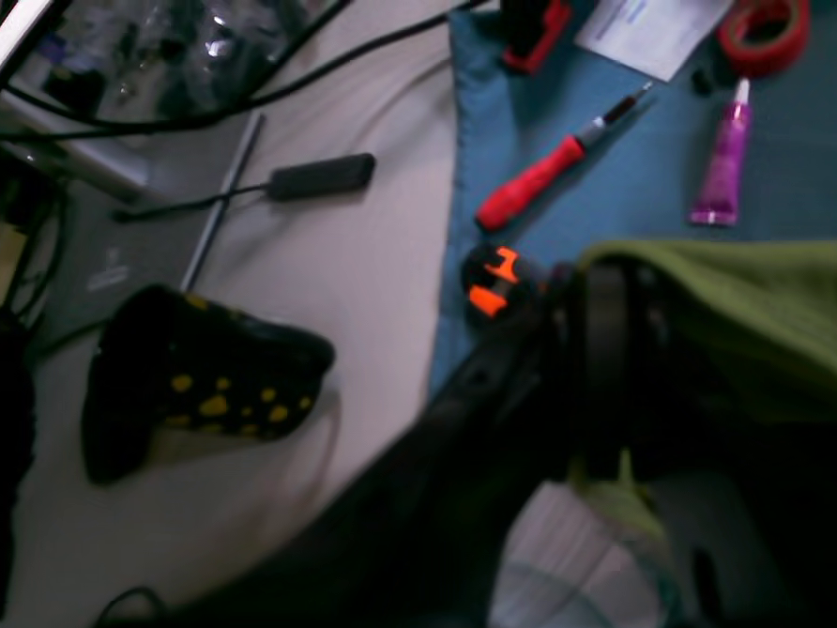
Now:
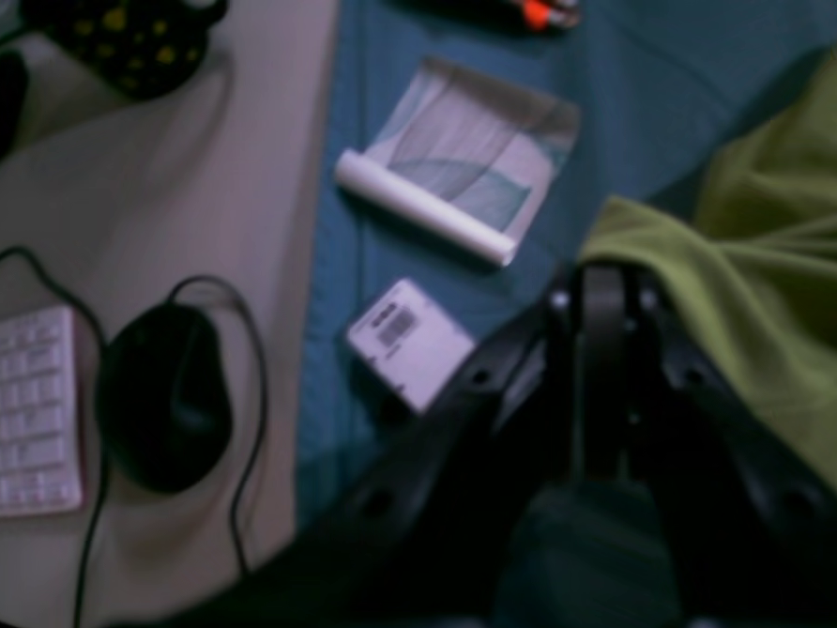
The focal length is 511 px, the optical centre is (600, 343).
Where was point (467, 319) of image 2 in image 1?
out of view
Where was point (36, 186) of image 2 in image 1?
[176, 524]
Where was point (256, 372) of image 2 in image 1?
out of view
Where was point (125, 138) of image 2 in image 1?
[243, 484]
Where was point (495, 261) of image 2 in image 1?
out of view
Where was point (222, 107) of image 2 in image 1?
[321, 461]
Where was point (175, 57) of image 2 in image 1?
[281, 415]
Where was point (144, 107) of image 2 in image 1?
[261, 451]
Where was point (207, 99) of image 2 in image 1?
[310, 450]
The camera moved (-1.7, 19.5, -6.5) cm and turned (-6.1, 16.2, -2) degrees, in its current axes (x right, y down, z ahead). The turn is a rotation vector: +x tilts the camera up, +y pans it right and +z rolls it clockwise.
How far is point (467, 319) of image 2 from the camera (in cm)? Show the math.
In image 1: out of view, so can't triangulate
Depth ≈ 28.7 cm
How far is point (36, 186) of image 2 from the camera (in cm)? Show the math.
In image 1: (176, 524)
Lens distortion: too large to triangulate
Depth ≈ 34.5 cm
